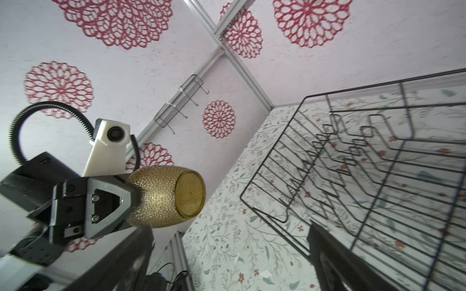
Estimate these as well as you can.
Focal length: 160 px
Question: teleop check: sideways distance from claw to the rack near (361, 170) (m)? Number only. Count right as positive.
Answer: +0.287

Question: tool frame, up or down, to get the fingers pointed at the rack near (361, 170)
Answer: down

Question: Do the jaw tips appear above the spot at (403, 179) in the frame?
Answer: no

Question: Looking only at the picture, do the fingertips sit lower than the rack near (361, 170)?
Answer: yes

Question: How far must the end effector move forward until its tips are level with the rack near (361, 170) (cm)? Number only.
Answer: 22.5

